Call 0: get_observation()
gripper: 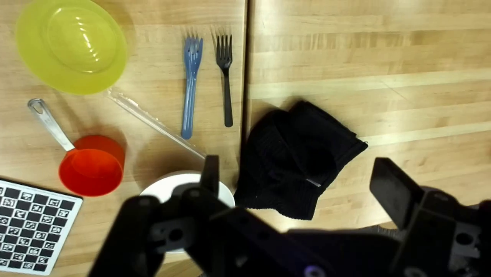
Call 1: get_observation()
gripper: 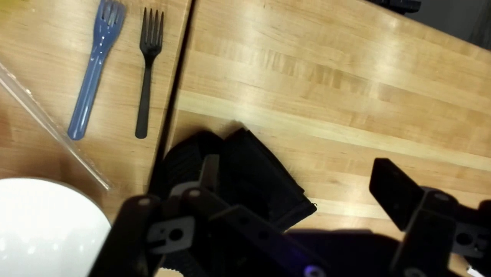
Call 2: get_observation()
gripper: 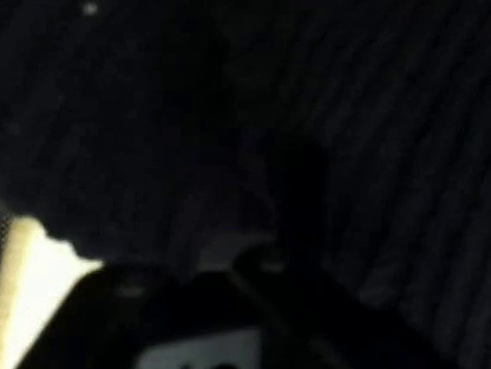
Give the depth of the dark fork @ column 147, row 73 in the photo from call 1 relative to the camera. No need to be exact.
The dark fork @ column 147, row 73 in the photo from call 1 sits about 0.34 m away.
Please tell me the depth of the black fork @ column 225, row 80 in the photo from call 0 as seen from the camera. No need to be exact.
Somewhere near 0.45 m.
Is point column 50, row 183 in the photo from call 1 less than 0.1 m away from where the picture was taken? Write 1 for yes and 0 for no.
0
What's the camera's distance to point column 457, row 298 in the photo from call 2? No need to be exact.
Its depth is about 0.16 m.
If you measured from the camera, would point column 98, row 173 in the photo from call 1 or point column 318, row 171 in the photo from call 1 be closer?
Point column 98, row 173 in the photo from call 1, it seems.
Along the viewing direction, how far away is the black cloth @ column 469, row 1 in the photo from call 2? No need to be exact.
Its depth is about 0.15 m.
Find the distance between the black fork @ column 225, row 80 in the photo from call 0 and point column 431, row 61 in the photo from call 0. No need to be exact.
Estimated: 0.41 m.
